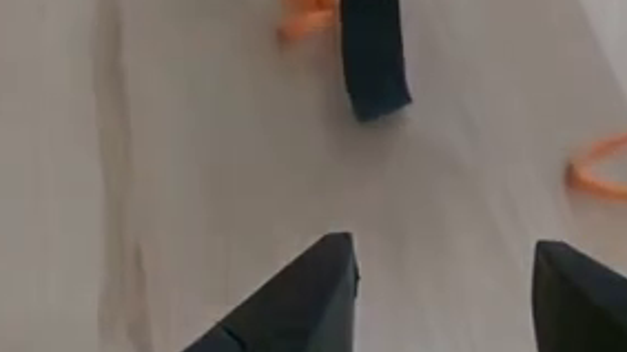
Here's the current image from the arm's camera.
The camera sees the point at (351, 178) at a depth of 9.6 in.
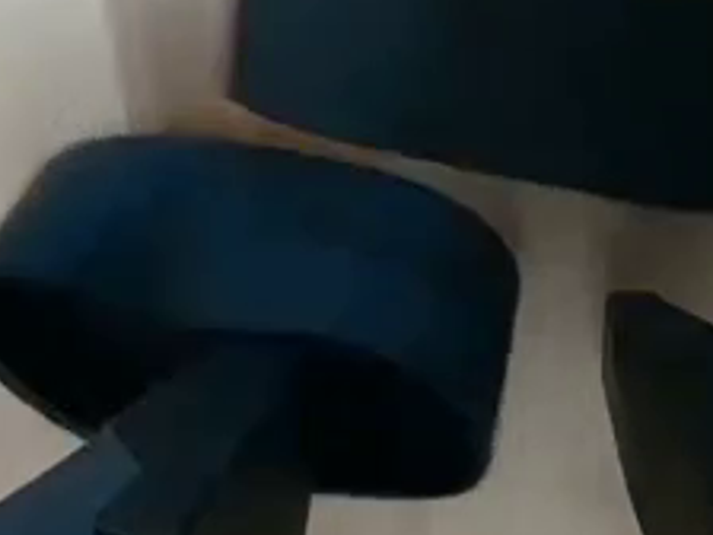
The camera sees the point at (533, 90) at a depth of 3.7 in.
